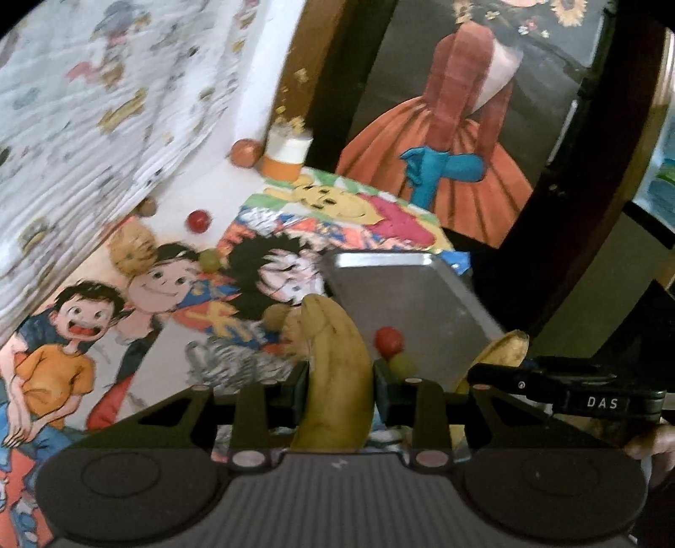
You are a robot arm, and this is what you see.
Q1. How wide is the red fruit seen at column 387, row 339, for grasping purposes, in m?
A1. approx. 0.029 meters

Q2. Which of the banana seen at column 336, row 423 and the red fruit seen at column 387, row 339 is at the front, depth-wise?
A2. the banana

